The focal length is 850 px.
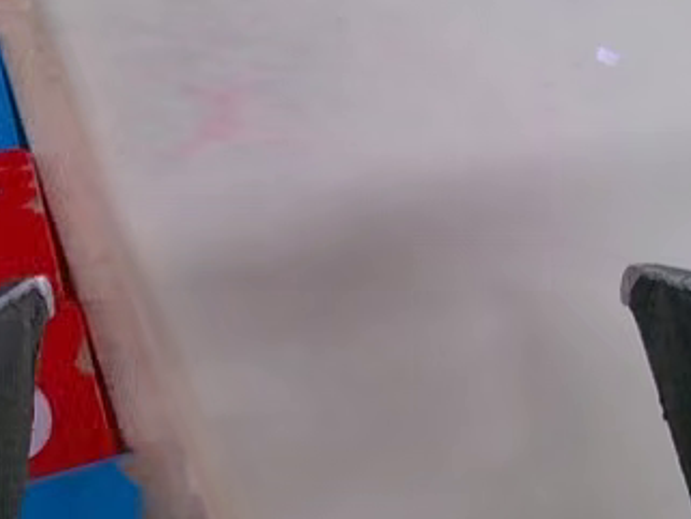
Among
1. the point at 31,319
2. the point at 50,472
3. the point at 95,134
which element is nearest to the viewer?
the point at 31,319

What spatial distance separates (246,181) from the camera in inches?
6.38

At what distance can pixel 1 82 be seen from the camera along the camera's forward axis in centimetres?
15.7

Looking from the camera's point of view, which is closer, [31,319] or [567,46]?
[31,319]

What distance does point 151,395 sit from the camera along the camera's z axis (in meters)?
0.14

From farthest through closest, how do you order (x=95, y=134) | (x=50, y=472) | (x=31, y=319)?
(x=95, y=134) > (x=50, y=472) > (x=31, y=319)

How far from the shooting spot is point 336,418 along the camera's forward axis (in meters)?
0.14

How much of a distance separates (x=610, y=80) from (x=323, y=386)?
0.10m

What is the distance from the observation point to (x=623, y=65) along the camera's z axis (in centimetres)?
19.4

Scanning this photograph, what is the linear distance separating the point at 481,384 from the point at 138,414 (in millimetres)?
58

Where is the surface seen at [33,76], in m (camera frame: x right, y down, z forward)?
(-0.062, -0.036, 0.163)

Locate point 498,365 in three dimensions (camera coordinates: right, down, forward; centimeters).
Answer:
(2.6, 1.8, 15.0)

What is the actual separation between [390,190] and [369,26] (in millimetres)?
43

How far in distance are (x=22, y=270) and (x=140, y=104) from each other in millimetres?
45

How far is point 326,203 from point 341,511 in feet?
0.19

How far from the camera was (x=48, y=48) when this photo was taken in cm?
16.7

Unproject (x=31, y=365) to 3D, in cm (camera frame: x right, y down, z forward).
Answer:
(-3.6, 1.2, 9.4)

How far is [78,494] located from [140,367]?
0.93 inches

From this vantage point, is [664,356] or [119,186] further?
[119,186]

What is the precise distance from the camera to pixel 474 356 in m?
0.15

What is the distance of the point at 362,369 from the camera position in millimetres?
147

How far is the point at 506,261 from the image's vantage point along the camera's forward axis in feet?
0.53

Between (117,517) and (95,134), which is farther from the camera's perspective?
(95,134)
